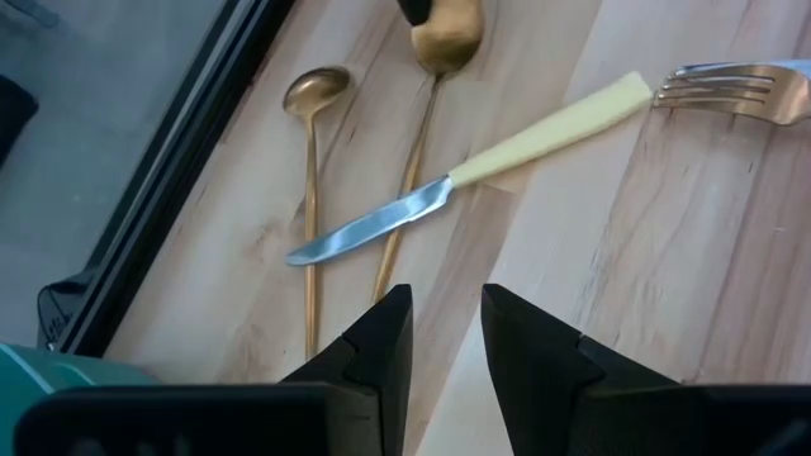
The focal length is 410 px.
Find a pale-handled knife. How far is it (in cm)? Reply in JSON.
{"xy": [442, 190], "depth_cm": 23.6}
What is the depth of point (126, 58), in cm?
183.5
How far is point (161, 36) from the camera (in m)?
1.796
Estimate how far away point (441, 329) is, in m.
0.217
